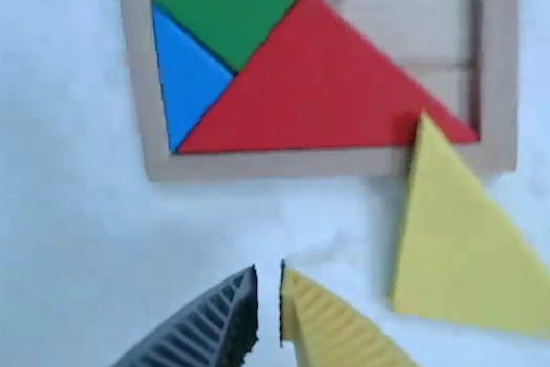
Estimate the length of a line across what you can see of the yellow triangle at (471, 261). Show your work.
Real size ≈ 4.6 cm
Edge pixels: (406, 312), (515, 227)
Size in pixels = √((515 - 406)² + (312 - 227)²) = 138 px
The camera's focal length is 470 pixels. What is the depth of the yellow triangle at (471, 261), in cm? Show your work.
Distance from the camera = focal length · real size / size in pixels = 470 · 4.6 / 138 = 15.7 cm
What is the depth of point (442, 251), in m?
0.159
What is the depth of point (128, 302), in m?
0.192
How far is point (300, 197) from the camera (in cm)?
16.8
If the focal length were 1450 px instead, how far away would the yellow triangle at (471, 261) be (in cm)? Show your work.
Distance from the camera = focal length · real size / size in pixels = 1450 · 4.6 / 138 = 48.3 cm
